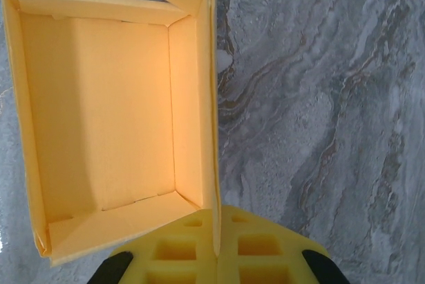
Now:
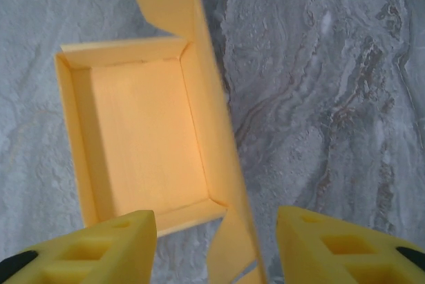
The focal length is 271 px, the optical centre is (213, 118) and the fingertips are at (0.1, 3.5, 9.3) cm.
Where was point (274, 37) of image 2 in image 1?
out of view
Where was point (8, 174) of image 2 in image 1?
out of view
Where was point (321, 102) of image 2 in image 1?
[334, 66]
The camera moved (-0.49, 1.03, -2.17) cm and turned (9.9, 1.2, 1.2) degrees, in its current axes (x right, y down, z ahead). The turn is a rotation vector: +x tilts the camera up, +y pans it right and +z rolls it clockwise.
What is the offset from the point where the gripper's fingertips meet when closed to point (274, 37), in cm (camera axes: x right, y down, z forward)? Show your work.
In image 1: out of view, so can't triangulate
Estimated depth ≈ 30.9 cm
Right of the camera = (x − centre x) × depth / focal length = (274 − 213) × 30.9 / 271 = 7.0 cm
Down from the camera = (y − centre y) × depth / focal length = (37 − 118) × 30.9 / 271 = -9.2 cm
From the fingertips = (right, down, depth) − fingertips = (7.0, -9.2, 30.9) − (0.1, 3.5, 9.3) = (6.9, -12.7, 21.6) cm
If I closed now, would that point be between the fingertips? no
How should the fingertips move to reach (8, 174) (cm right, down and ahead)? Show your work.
In image 1: out of view, so can't triangulate
Estimated depth ≈ 20.8 cm
Right of the camera ≈ -15.9 cm
Down from the camera ≈ 4.4 cm
From the fingertips = (right, down, depth) − fingertips = (-15.9, 4.4, 20.8) − (0.1, 3.5, 9.3) = (-16.0, 0.9, 11.5) cm
If I closed now, would that point be between the fingertips? no
